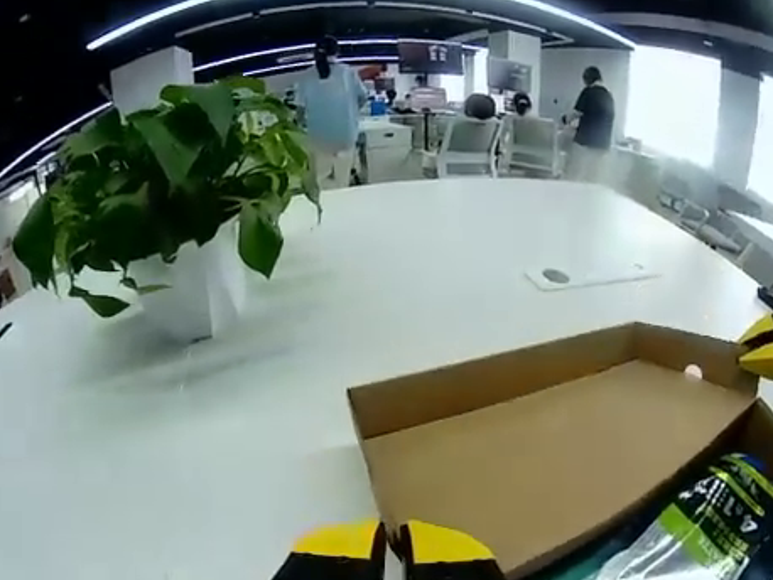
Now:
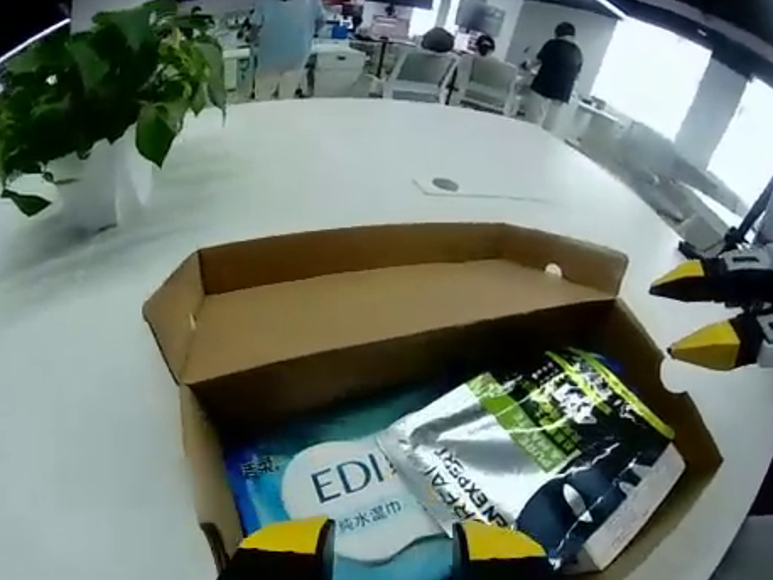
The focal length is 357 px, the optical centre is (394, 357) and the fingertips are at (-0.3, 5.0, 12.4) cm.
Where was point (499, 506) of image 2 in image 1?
out of view
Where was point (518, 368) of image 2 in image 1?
[692, 490]
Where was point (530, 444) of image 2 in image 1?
[712, 563]
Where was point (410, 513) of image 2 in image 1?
out of view
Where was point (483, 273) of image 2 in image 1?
[632, 385]
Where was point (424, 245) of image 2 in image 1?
[570, 361]
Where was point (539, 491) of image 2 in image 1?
out of view
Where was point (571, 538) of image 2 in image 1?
out of view
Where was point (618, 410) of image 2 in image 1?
[769, 509]
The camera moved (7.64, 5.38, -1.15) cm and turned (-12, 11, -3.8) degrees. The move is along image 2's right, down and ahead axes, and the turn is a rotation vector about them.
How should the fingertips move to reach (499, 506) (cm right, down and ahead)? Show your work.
Match in image 1: out of view, so can't triangulate
Estimated depth ≈ 16.2 cm
Right of the camera ≈ 5.2 cm
Down from the camera ≈ 7.5 cm
Offset = (right, down, depth) − fingertips = (5.2, 7.5, 16.2) − (-0.3, 5.0, 12.4) = (5.5, 2.5, 3.8) cm
Between the fingers? no
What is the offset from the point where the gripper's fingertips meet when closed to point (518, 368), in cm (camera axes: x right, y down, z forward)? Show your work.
Match in image 1: (692, 490)
Lens distortion: too large to triangulate
Estimated depth ≈ 22.0 cm
Right of the camera ≈ 8.0 cm
Down from the camera ≈ 0.7 cm
Offset = (right, down, depth) − fingertips = (8.0, 0.7, 22.0) − (-0.3, 5.0, 12.4) = (8.3, -4.3, 9.6) cm
Between the fingers? no
